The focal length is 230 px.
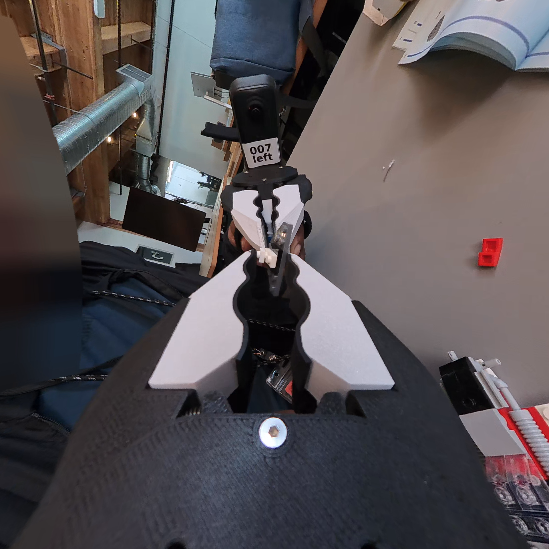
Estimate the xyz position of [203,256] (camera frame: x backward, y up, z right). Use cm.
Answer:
(-229.3, 18.4, -71.0)

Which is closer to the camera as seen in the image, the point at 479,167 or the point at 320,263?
the point at 479,167

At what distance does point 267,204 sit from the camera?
0.244 meters

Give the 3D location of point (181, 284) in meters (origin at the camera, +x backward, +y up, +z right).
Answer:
(-0.379, -0.017, -0.153)

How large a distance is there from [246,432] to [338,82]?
1.629ft

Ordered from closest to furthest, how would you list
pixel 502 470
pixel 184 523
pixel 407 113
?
pixel 184 523, pixel 502 470, pixel 407 113

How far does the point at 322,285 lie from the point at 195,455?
7.5 cm

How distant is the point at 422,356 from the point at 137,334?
12.60 inches

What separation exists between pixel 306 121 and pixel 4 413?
1.487m

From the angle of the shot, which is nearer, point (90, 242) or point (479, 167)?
point (479, 167)

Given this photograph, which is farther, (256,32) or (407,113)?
(256,32)

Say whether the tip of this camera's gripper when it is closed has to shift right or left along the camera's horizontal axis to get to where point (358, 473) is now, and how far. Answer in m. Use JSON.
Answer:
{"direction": "right", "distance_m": 0.018}

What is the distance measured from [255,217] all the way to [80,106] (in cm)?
541.7

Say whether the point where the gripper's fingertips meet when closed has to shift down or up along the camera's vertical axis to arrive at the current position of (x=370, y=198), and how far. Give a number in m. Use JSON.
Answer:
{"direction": "up", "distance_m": 0.066}

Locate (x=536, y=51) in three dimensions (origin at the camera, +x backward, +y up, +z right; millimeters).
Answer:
(-137, 132, 155)

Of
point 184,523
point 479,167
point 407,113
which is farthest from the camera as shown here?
point 407,113

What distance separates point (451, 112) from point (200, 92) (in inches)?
169.60

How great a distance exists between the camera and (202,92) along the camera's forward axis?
3.408 meters

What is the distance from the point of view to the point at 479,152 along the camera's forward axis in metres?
0.155

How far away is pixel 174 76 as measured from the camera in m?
4.991

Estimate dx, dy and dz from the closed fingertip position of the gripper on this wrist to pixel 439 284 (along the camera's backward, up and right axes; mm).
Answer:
(-6, -22, 116)

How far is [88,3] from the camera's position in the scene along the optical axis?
9.848 feet

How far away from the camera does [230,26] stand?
715mm

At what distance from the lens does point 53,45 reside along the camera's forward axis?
10.167ft

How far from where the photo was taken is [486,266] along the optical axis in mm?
136

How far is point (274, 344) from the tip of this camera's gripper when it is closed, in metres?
0.218

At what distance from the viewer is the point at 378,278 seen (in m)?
0.209
